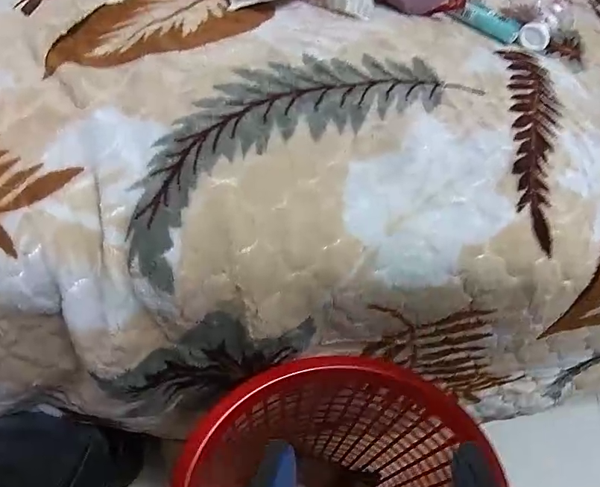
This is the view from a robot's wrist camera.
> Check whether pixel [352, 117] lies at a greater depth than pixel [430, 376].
No
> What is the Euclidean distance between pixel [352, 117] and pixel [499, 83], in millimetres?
Approximately 143 millimeters
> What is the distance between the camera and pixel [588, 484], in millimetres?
Approximately 528 millimeters
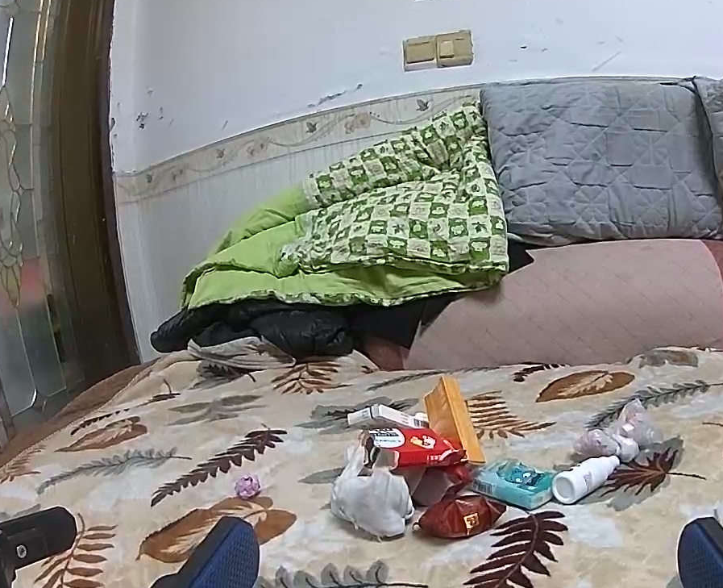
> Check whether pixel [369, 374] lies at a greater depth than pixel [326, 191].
No
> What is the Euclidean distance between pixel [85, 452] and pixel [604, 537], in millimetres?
Approximately 710 millimeters
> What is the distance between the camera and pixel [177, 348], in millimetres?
Approximately 1046 millimeters
